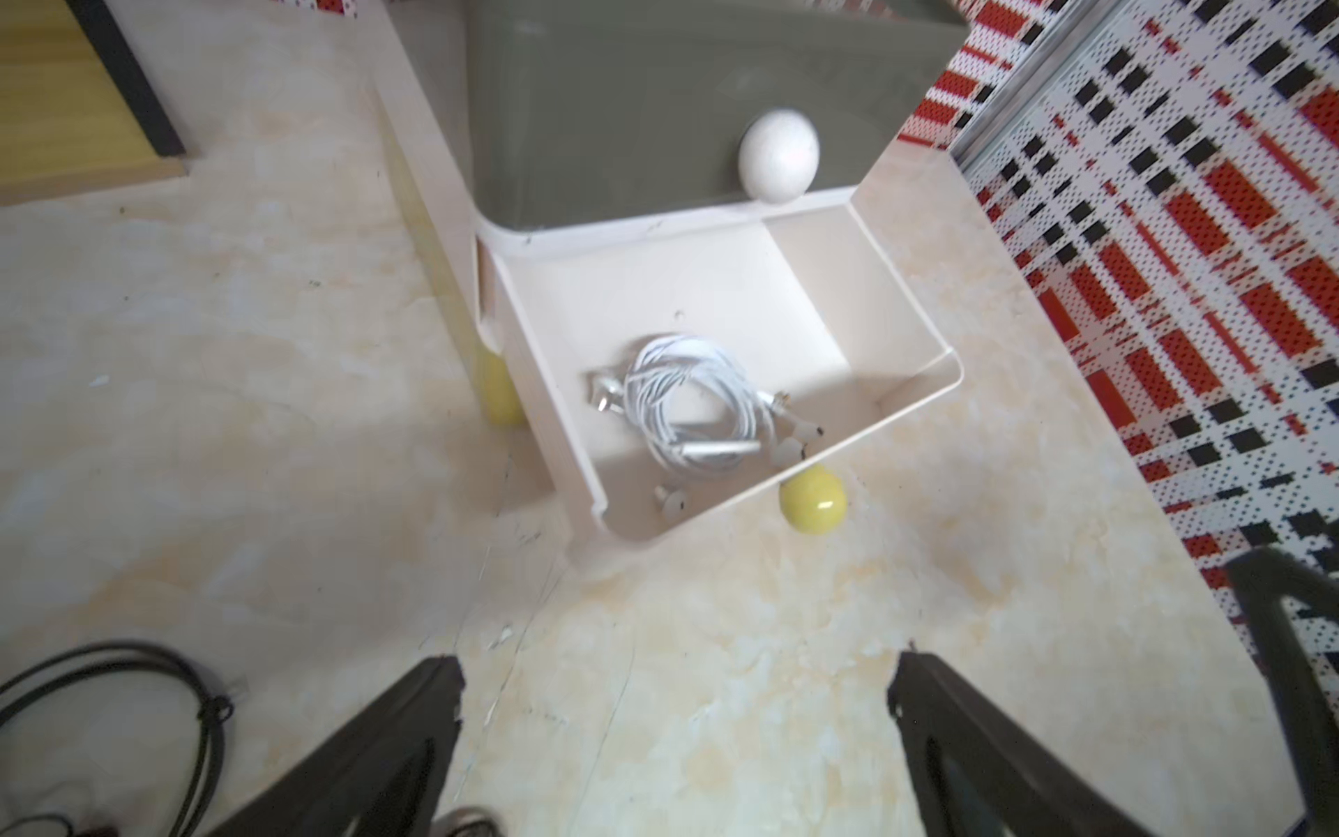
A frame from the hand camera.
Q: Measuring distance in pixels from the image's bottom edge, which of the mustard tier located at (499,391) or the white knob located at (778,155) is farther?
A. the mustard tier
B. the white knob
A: B.
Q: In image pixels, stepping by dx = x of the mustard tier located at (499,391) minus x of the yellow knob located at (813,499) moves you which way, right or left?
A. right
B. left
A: B.
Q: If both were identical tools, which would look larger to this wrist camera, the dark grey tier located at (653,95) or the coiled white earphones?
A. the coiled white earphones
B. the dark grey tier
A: B.
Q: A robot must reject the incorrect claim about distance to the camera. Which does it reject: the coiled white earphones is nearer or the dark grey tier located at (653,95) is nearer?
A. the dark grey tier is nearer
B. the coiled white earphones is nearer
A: B.
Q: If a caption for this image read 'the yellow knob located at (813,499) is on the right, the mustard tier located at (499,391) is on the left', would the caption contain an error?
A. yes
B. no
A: B.
